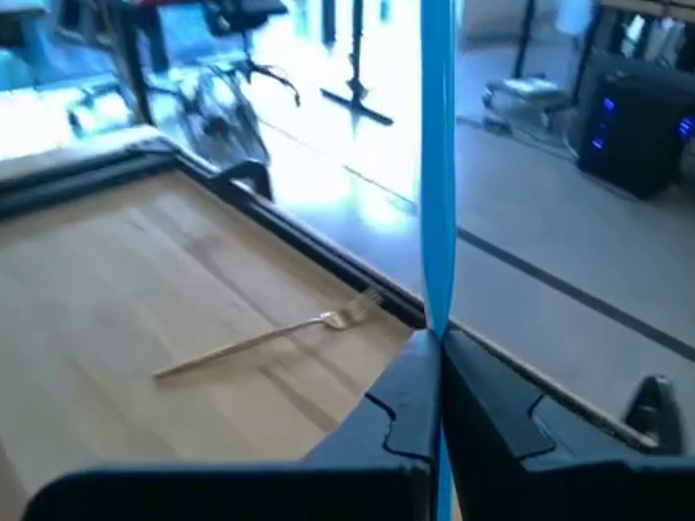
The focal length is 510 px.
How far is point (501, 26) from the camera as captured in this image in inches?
185.92

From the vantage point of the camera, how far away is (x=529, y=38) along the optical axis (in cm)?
371.1

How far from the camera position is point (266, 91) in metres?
3.666

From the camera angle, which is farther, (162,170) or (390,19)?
(390,19)

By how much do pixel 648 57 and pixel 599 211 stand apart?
1146 mm

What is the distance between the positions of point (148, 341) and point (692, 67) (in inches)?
133.48

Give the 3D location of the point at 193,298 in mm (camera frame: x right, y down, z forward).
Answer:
(-156, 39, 542)

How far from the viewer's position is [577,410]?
0.410 m

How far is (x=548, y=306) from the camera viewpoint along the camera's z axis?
6.104 feet

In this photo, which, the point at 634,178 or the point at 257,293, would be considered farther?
the point at 634,178

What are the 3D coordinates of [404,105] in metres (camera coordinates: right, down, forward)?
(0.397, -1.061, 3.497)

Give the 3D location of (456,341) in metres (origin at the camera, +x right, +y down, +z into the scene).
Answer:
(0.021, 0.015, 0.096)

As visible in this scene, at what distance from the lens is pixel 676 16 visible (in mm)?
2481

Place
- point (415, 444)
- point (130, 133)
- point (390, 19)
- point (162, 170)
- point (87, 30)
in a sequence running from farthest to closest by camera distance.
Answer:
point (390, 19) > point (87, 30) > point (130, 133) > point (162, 170) > point (415, 444)

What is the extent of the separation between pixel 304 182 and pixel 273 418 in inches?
87.57

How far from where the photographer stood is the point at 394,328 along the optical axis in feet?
1.662

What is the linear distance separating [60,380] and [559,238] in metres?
2.169

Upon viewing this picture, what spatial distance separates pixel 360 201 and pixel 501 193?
75.0 cm

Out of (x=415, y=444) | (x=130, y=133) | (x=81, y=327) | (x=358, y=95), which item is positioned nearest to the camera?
(x=415, y=444)

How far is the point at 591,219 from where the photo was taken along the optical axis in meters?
2.399

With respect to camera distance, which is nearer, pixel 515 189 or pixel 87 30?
pixel 515 189

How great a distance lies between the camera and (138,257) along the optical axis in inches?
23.66

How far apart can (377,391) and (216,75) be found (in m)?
3.350
